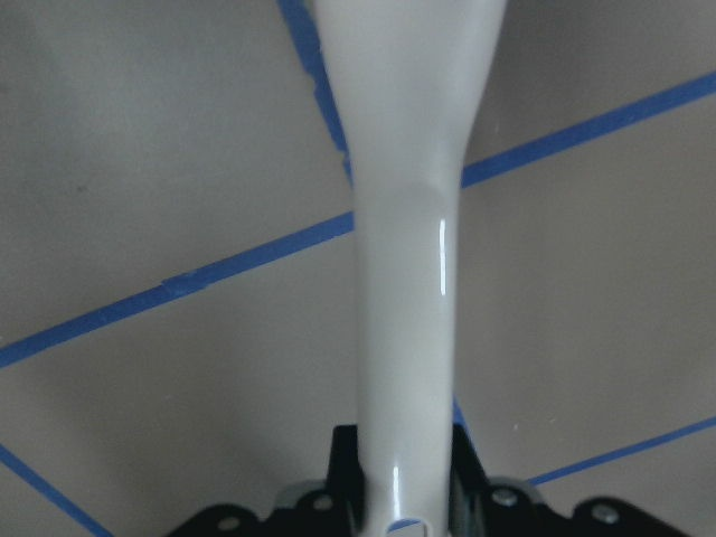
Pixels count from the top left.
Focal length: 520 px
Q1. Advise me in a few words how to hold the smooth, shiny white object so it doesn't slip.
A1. Grip its narrow part firmly.

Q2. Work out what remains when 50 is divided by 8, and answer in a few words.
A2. A remainder of 2

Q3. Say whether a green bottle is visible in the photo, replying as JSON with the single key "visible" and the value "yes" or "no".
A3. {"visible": "no"}

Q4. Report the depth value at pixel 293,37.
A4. ~19.2 cm.

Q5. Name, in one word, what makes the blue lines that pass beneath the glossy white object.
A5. Tape

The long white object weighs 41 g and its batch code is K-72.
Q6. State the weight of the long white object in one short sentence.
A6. The long white object weighs 41 g.

